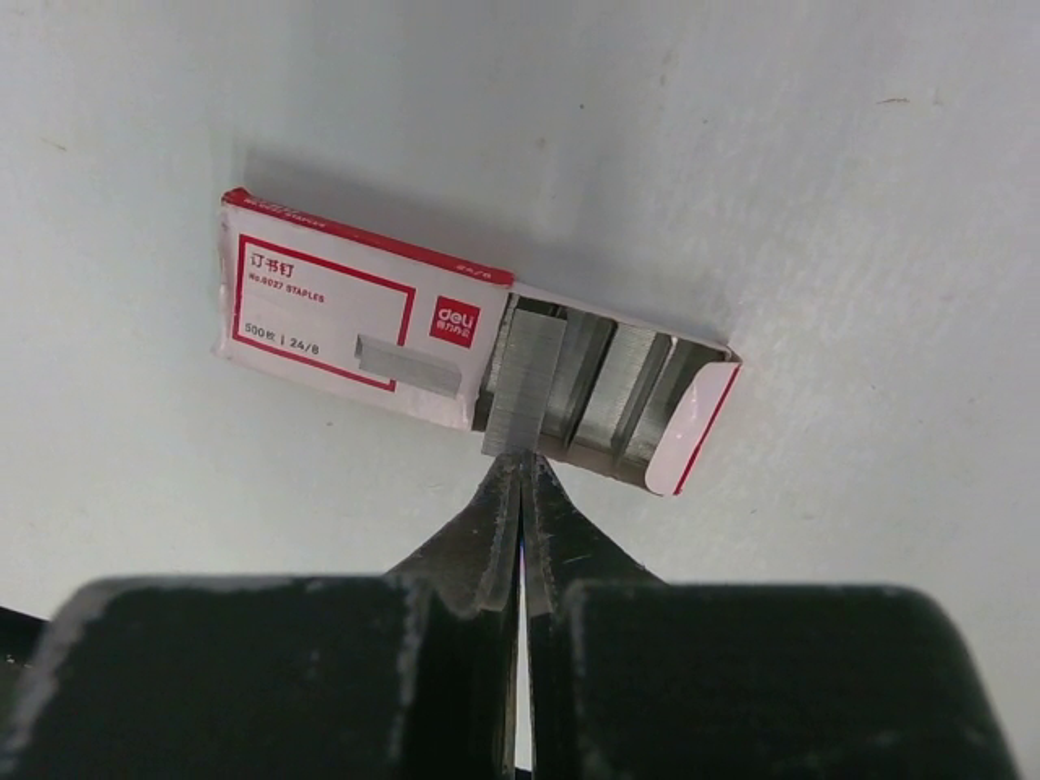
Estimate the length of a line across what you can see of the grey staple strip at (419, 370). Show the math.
Physical size ~ 2.5 cm
Edge pixels: (356, 350), (460, 383)
Apparent size = sqrt((460 - 356)**2 + (383 - 350)**2) = 109 px
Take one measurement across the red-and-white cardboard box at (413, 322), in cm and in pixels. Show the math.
Physical size ~ 3.8 cm
Edge pixels: (387, 407), (435, 252)
Apparent size = sqrt((435 - 387)**2 + (407 - 252)**2) = 162 px
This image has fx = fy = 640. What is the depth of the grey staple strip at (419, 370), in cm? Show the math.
Distance = focal length * physical size / apparent size = 640 * 2.5 / 109 = 14.7 cm
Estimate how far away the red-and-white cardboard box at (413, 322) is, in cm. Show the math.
Distance = focal length * physical size / apparent size = 640 * 3.8 / 162 = 15.0 cm
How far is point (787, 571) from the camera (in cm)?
17.0
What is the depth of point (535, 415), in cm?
14.7
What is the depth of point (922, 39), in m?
0.117
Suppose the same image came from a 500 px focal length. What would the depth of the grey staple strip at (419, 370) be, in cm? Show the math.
Distance = focal length * physical size / apparent size = 500 * 2.5 / 109 = 11.5 cm
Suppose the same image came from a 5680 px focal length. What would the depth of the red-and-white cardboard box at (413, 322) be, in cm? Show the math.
Distance = focal length * physical size / apparent size = 5680 * 3.8 / 162 = 133.2 cm
